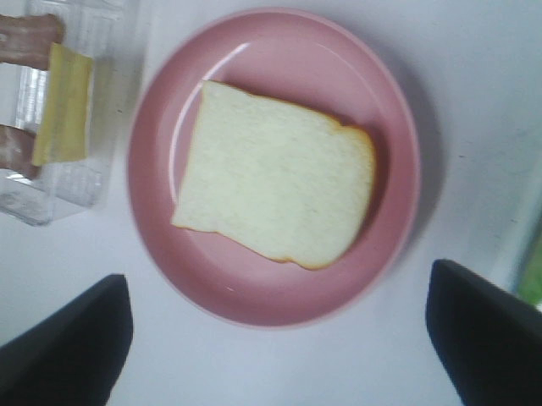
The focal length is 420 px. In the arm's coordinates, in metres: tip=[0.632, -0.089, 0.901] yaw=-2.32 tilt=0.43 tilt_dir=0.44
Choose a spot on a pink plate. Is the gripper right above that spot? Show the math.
Pink plate: at (286, 54)
Going straight down, the gripper lands at: (359, 194)
Gap right in the image ≈ -0.056 m
Gap up in the image ≈ 0.083 m
Image right, in the arm's axes = (cos(yaw), sin(yaw)) = (cos(-2.32), sin(-2.32)) = (-0.681, -0.732)
Image up, in the arm's axes = (-sin(yaw), cos(yaw)) = (0.732, -0.681)
Move = gap right × image right + gap up × image up = -0.056 × (-0.681, -0.732) + 0.083 × (0.732, -0.681) = (0.099, -0.016) m
Target = tip + move = (0.632, -0.089) + (0.099, -0.016) = (0.731, -0.105) m
Length of the move = √(0.099² + (-0.016)²) = 0.100 m
Lined up (within 0.02 m)? 0.100 ≥ 0.02, so no
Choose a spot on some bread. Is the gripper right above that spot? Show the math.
Bread: at (279, 178)
Going straight down, the gripper lands at: (359, 194)
Gap right in the image ≈ -0.050 m
Gap up in the image ≈ 0.005 m
Image right, in the arm's axes = (cos(yaw), sin(yaw)) = (cos(-2.32), sin(-2.32)) = (-0.681, -0.732)
Image up, in the arm's axes = (-sin(yaw), cos(yaw)) = (0.732, -0.681)
Move = gap right × image right + gap up × image up = -0.050 × (-0.681, -0.732) + 0.005 × (0.732, -0.681) = (0.038, 0.033) m
Target = tip + move = (0.632, -0.089) + (0.038, 0.033) = (0.670, -0.056) m
Length of the move = √(0.038² + 0.033²) = 0.050 m
Lined up (within 0.02 m)? 0.050 ≥ 0.02, so no
